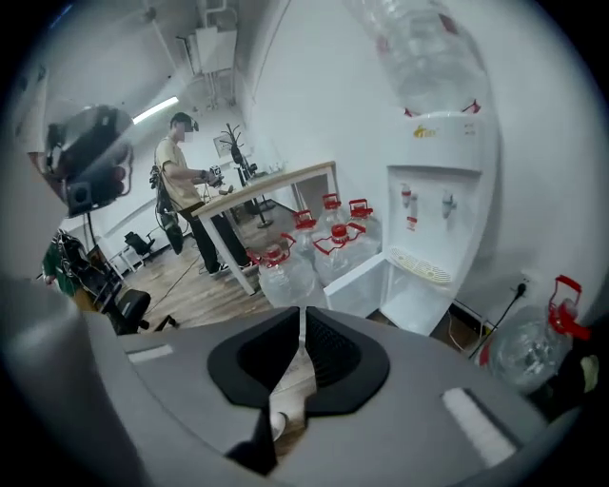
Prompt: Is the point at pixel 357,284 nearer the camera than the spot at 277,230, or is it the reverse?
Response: the point at pixel 357,284

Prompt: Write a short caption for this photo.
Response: A gripper's wide-angle view of a room with a water cooler, large plastic jugs and a person standing at a table.

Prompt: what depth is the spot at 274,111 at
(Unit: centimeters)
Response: 143.7 cm

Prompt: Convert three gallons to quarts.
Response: 12 quarts

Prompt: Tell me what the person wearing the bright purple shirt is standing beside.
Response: The person's shirt is actually pale yellow or cream rather than purple, and they are standing beside a table.

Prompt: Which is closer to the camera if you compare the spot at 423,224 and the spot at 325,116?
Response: the spot at 423,224

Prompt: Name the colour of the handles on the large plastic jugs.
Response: The handles on the jugs are red.

